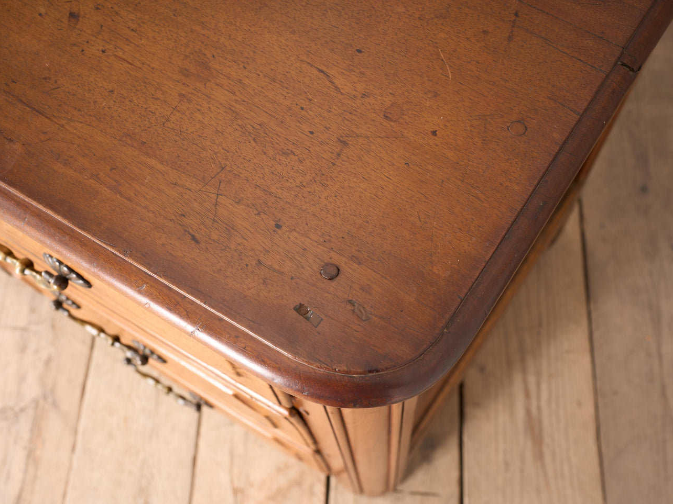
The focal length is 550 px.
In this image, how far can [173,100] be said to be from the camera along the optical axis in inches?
18.3

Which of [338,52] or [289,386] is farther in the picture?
[338,52]

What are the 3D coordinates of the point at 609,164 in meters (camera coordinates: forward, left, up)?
(1.13, -0.57, 0.18)

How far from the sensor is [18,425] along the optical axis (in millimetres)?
1014

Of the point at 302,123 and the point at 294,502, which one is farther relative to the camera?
the point at 294,502

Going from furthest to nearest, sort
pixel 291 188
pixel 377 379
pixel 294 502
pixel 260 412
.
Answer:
1. pixel 294 502
2. pixel 260 412
3. pixel 291 188
4. pixel 377 379

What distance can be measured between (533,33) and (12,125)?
45cm

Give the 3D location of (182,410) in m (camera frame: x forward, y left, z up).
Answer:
(1.02, 0.28, -0.29)

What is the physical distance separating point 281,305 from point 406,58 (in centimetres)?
24

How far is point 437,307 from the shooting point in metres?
0.38

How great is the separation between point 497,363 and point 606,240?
0.34 meters

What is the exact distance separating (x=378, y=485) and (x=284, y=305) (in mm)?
563

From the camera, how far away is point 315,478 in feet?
3.12

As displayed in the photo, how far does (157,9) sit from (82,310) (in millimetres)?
447

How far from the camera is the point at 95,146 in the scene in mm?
445

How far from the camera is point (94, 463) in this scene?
3.23ft

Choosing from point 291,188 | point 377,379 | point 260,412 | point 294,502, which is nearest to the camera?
point 377,379

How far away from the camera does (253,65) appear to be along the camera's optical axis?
48cm

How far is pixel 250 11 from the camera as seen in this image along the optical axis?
1.63 ft

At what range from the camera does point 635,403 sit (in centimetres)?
96

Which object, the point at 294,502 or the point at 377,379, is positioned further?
the point at 294,502

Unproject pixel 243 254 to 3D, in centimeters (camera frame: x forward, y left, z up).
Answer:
(41, 7, 0)

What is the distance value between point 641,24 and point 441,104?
0.19 metres
